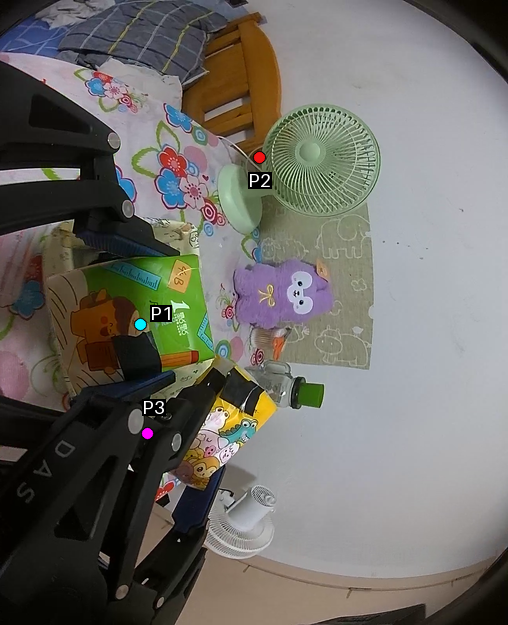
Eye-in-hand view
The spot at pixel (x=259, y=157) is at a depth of 555 mm.
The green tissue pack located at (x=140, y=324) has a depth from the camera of 93 mm.
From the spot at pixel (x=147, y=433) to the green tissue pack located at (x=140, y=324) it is 43 mm.
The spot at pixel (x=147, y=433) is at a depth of 69 mm.
